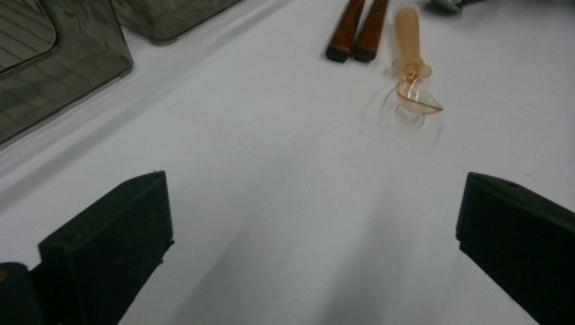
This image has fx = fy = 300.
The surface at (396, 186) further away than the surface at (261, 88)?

No

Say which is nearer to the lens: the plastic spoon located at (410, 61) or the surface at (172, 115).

surface at (172, 115)

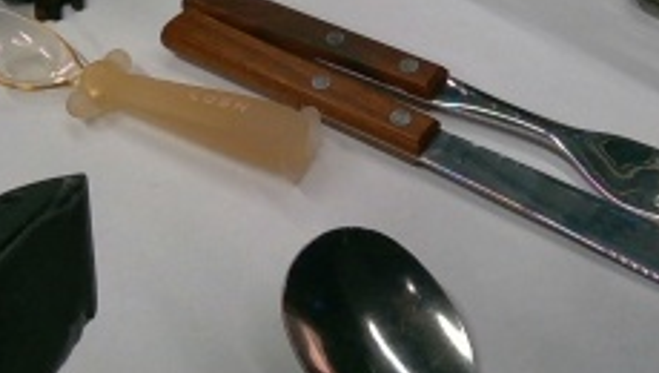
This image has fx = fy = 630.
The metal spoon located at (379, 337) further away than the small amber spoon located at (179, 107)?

No

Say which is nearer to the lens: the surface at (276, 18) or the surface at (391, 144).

surface at (391, 144)

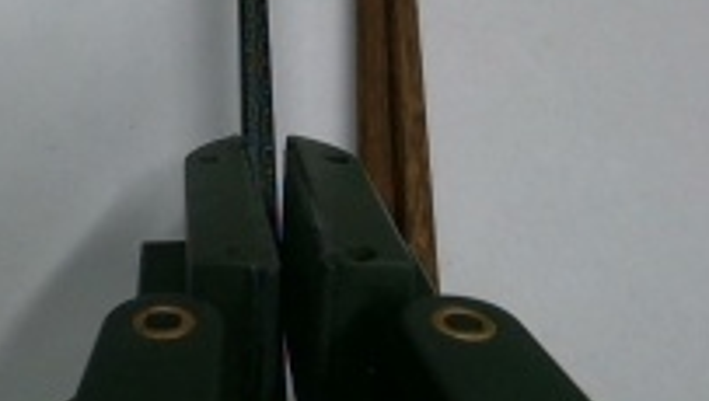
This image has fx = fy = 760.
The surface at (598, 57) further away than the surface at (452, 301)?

Yes

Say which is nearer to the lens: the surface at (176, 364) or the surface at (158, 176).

surface at (176, 364)

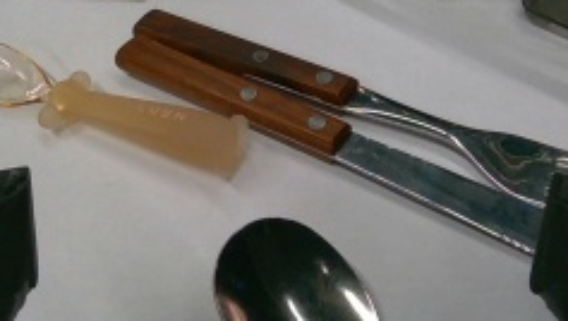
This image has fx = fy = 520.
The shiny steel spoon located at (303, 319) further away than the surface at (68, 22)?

No

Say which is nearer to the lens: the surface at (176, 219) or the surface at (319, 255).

surface at (319, 255)

